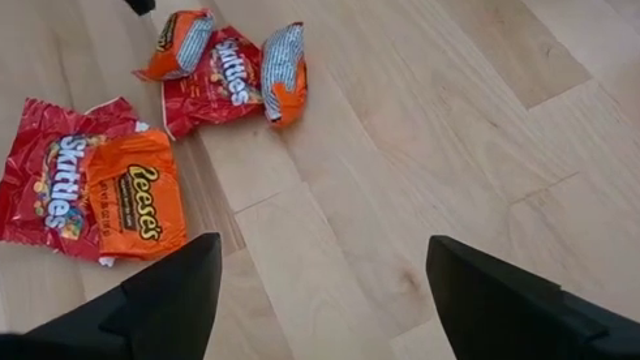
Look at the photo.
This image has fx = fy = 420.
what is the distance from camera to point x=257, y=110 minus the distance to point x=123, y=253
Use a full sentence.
Taking point x=123, y=253 as the reference, point x=257, y=110 is farther away by 44 millimetres.
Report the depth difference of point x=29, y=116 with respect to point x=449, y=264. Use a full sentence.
From the viewpoint, point x=29, y=116 is farther than point x=449, y=264 by approximately 133 millimetres.
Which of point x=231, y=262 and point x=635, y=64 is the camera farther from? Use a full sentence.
In terms of distance to the camera, between point x=231, y=262 and point x=635, y=64 the larger belongs to point x=635, y=64.
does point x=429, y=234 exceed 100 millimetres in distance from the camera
Yes.
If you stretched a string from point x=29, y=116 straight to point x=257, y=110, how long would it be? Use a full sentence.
The 3D distance between point x=29, y=116 and point x=257, y=110 comes to 132 millimetres.
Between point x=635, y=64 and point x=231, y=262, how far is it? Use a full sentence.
Measured in 3D, the distance from point x=231, y=262 to point x=635, y=64 is 272 millimetres.
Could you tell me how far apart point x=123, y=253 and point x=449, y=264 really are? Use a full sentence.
The estimated distance from point x=449, y=264 to point x=123, y=253 is 182 millimetres.
